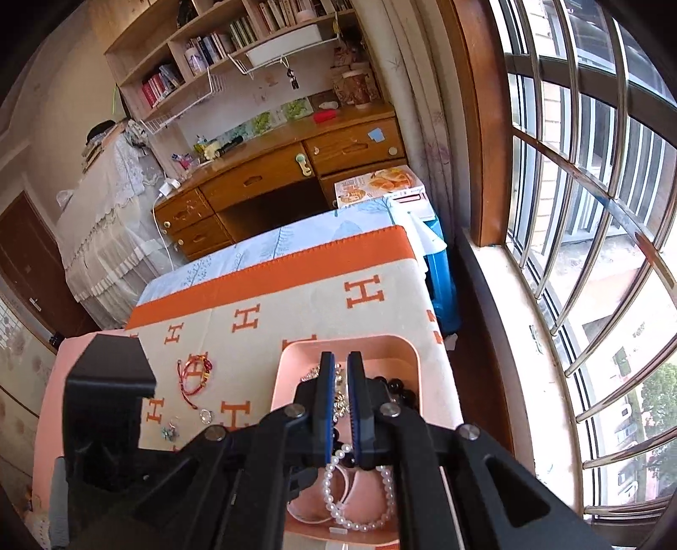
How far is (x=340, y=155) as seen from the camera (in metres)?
0.834

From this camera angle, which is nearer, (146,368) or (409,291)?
(146,368)

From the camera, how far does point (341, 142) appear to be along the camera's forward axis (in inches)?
31.28

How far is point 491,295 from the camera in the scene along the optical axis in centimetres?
65.1

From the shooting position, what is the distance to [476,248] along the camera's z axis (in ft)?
2.528

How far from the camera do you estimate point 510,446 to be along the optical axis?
50.8 centimetres

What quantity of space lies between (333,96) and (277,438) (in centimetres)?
143.7

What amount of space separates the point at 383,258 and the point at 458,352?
675 millimetres

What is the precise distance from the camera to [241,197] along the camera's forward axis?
38.38 inches

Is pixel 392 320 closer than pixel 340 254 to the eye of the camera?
Yes

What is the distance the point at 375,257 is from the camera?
356 millimetres

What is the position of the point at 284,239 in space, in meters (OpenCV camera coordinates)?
(-0.102, -0.098, 0.468)

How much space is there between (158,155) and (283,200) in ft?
2.684

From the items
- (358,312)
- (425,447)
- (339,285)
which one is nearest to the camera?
(425,447)

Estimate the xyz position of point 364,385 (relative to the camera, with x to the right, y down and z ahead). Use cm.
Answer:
(0.9, 3.3, 8.8)

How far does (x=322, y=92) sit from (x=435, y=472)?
146.1 cm

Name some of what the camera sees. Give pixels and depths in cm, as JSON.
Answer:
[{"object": "tray", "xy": [292, 364], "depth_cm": 24.8}, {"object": "wooden desk", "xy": [288, 169], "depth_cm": 88.2}]

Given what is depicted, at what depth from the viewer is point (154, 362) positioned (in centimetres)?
36.8
